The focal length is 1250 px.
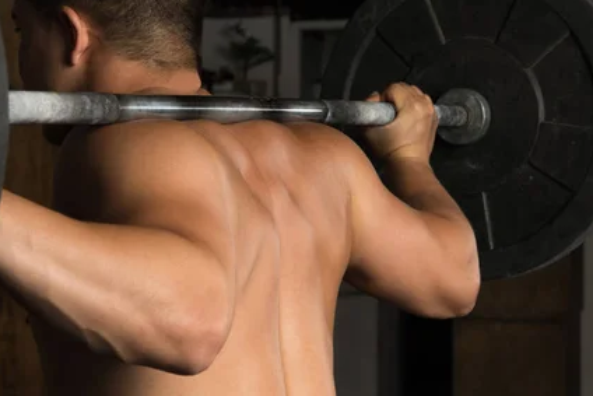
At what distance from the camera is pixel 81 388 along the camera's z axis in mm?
1090

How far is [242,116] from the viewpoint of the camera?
1.25 m

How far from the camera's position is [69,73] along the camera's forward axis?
1.20 metres

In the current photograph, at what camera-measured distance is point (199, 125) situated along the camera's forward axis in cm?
113

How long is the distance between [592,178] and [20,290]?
1.01 m

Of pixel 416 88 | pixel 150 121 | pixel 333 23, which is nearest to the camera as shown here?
pixel 150 121

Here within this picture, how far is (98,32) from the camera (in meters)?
1.19

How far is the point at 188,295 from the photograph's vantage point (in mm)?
910

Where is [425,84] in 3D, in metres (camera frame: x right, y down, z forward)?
(0.18, -0.16, 1.77)

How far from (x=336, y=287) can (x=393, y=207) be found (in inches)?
4.6

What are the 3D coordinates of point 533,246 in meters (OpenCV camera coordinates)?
(0.32, 0.07, 1.70)

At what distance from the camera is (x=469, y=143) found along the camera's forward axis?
1726 millimetres

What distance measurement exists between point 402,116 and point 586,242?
254cm

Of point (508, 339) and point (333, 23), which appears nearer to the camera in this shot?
point (508, 339)

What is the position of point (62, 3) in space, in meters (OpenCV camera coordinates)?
(-0.22, -0.19, 1.19)

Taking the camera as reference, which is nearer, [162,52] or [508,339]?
[162,52]

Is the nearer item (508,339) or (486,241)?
(486,241)

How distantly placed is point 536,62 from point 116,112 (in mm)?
814

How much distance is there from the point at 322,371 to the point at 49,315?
0.40m

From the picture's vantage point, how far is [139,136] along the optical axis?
1035 millimetres

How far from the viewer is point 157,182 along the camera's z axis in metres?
0.99

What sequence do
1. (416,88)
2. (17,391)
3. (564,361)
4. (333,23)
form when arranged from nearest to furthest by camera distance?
(416,88)
(17,391)
(564,361)
(333,23)

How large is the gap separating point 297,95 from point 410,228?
13.1 ft
